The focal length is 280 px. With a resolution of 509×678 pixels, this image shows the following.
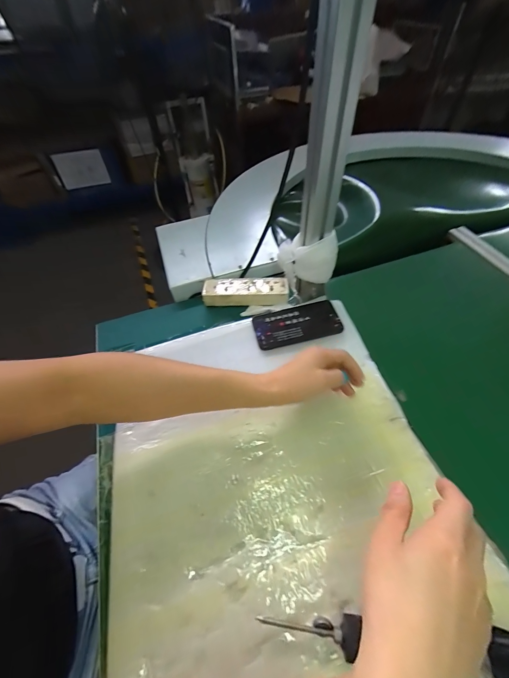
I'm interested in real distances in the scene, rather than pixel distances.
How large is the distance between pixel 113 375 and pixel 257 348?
242 millimetres

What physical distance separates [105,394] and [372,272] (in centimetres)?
61.0

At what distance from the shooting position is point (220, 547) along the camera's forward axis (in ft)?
1.08

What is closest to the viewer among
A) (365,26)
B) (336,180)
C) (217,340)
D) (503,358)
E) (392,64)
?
(365,26)

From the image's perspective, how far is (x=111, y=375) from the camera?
12.24 inches

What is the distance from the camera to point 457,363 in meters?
0.72

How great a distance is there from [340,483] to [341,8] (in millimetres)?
506

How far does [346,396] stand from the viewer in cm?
42.4

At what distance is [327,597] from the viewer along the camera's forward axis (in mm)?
299

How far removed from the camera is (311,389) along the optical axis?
0.35 metres

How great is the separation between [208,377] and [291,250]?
0.939ft

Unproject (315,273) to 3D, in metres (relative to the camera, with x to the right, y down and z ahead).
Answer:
(0.108, -0.115, 0.492)

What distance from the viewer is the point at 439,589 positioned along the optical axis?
17.4cm

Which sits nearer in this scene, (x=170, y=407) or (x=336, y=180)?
(x=170, y=407)

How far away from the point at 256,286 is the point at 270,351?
146 mm

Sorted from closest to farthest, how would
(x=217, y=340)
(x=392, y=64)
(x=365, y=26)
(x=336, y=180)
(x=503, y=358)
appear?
1. (x=365, y=26)
2. (x=336, y=180)
3. (x=217, y=340)
4. (x=503, y=358)
5. (x=392, y=64)

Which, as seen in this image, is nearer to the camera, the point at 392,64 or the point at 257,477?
the point at 257,477

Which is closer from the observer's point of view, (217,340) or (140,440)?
(140,440)

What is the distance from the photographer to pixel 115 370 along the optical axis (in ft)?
1.03

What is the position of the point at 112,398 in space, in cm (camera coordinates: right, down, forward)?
(-16.0, 6.7, 31.5)

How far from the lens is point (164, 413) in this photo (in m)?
0.35

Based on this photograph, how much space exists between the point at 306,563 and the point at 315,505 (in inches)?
2.33

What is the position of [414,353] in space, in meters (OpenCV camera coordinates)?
(0.434, 0.041, 0.761)
